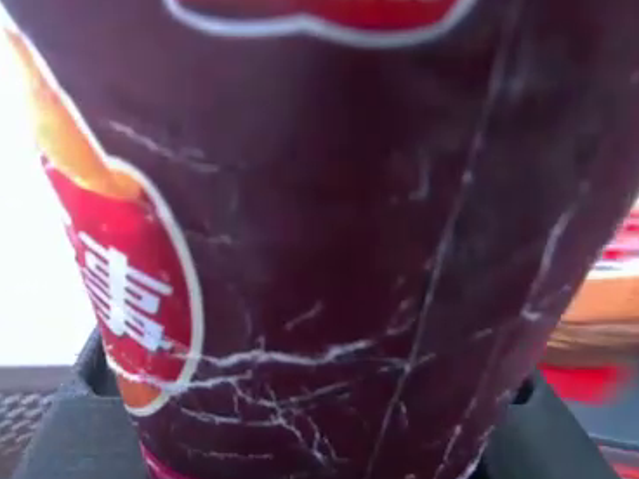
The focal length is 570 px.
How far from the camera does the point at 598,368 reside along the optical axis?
10.10 inches

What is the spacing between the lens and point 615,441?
259mm

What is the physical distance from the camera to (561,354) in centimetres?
25.3

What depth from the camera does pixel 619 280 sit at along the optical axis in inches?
8.80
